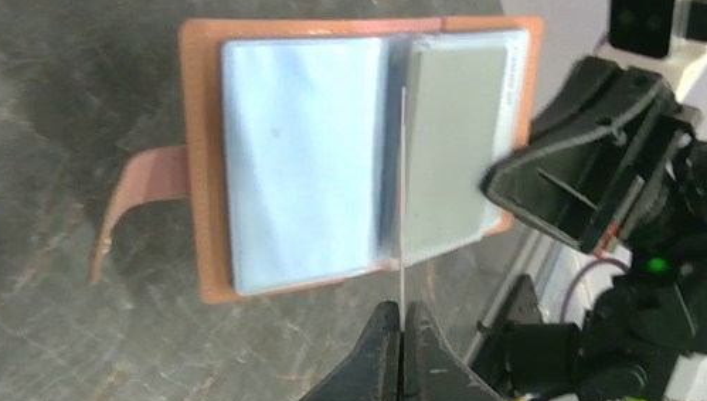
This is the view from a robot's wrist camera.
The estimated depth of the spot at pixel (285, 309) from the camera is 31.4 cm.
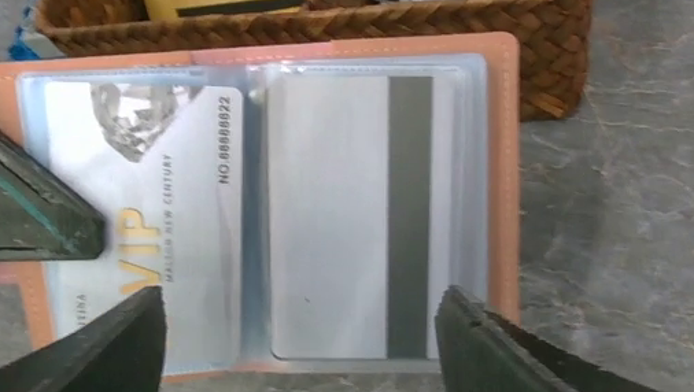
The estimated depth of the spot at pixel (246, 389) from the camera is 26.1 cm.
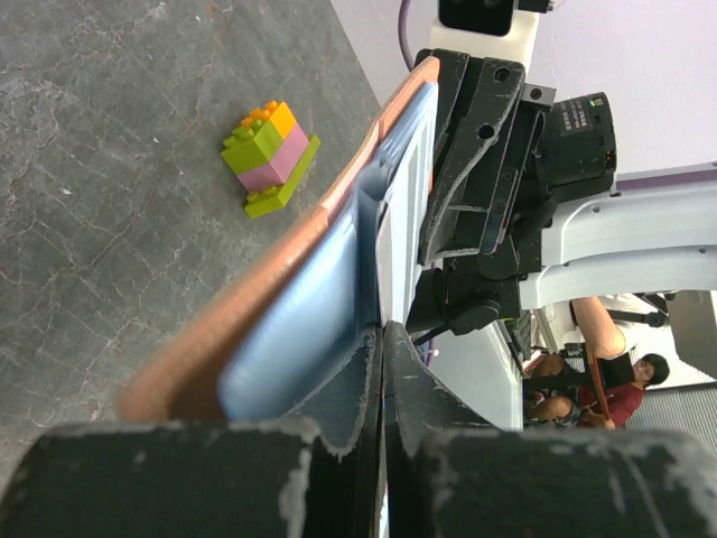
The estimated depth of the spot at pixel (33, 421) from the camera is 20.9 cm.
